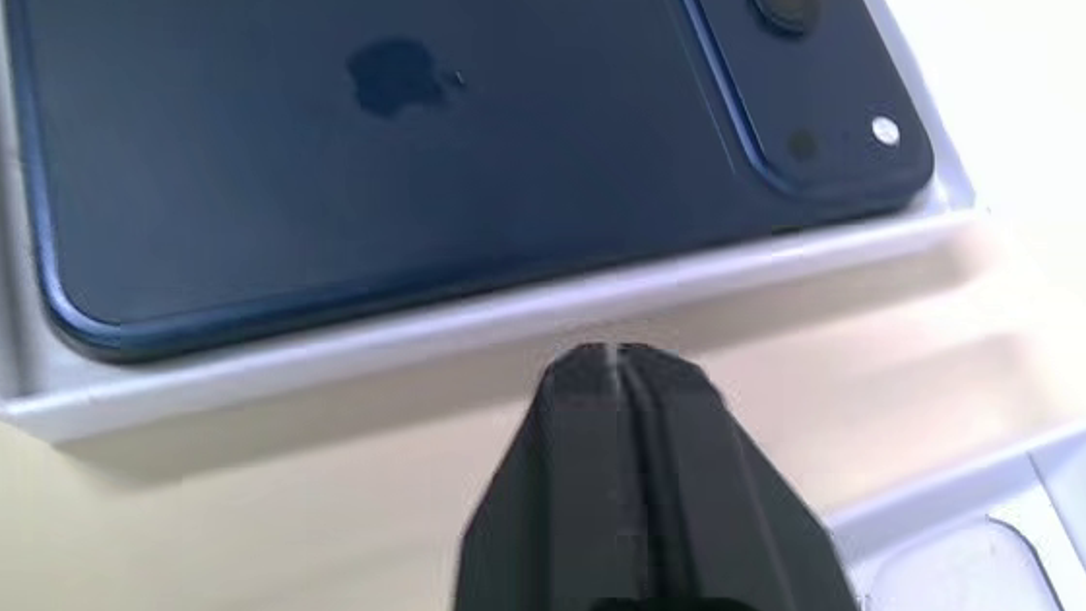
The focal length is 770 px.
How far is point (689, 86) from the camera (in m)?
0.156
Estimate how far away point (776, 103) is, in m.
0.160
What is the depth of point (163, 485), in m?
0.119
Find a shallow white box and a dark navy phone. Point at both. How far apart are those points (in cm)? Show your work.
Shallow white box: at (35, 381), depth ≈ 11.6 cm
Dark navy phone: at (303, 119), depth ≈ 13.3 cm
Difference across the image ≈ 5.7 cm
Depth difference = 13.3 − 11.6 = 1.7 cm
Total distance = √(difference across the image² + depth difference²) = √(5.7² + 1.7²) = 5.9 cm
